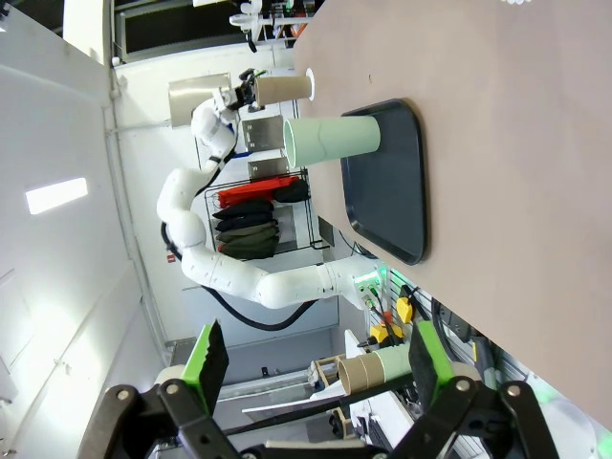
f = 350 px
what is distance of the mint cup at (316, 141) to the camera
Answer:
54.5cm.
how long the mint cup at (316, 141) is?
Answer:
17.1cm.
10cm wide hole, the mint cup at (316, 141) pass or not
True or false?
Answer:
True.
